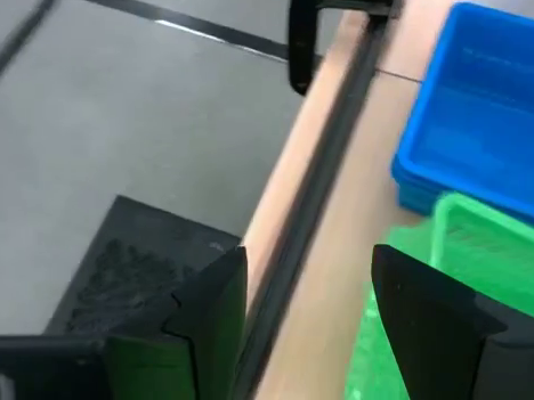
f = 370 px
(1) Determine if the green basket at (495, 253) is positioned left of the end effector.
Solution: No.
(2) So is the blue basket at (518, 138) left of the fingers, or right of them?
Solution: right
